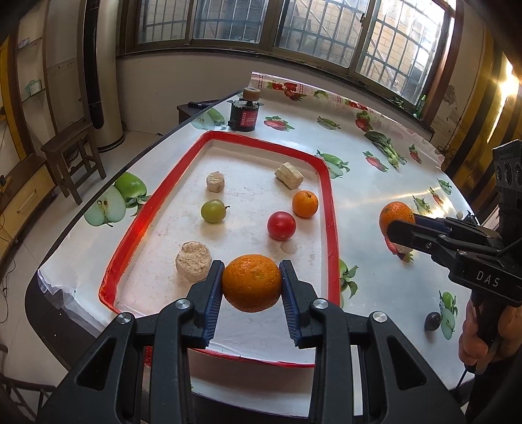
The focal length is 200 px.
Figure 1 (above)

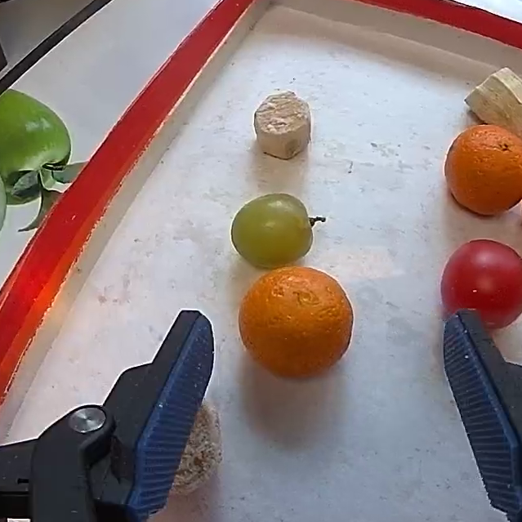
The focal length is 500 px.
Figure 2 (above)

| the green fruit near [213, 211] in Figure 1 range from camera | 21.5 cm. |
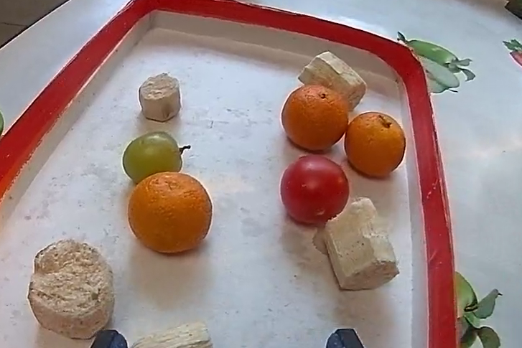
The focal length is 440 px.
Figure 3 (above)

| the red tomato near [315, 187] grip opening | 3.2 cm. |
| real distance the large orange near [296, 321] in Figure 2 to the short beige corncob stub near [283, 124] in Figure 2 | 8.8 cm. |
